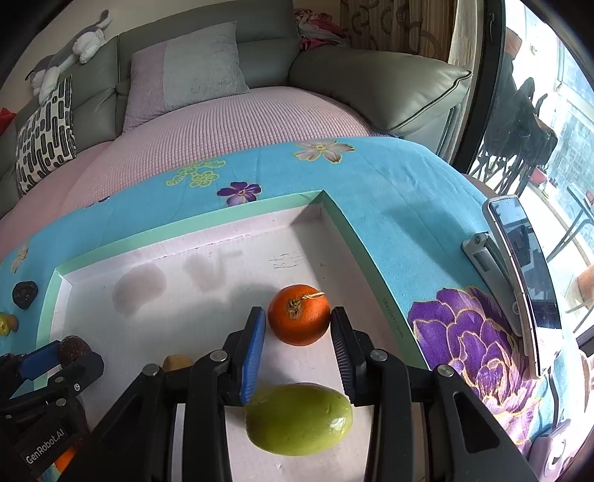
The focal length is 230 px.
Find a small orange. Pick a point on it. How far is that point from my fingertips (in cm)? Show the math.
Where the fingertips would meet: pixel (297, 317), depth ≈ 12.9 cm
Small orange: pixel (297, 318), depth ≈ 11.4 cm
Forward = object depth - fingertip depth = 11.4 - 12.9 = -1.5 cm
Right of the fingertips ≈ 0.0 cm
Down from the fingertips ≈ -0.4 cm
Straight-line distance = √(forward² + right² + down²) = √((-1.5)² + 0.0² + (-0.4)²) = 1.6 cm
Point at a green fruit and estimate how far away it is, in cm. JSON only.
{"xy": [300, 419], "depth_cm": 7.6}
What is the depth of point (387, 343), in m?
0.127
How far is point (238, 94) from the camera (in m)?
0.515
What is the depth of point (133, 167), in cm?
30.7
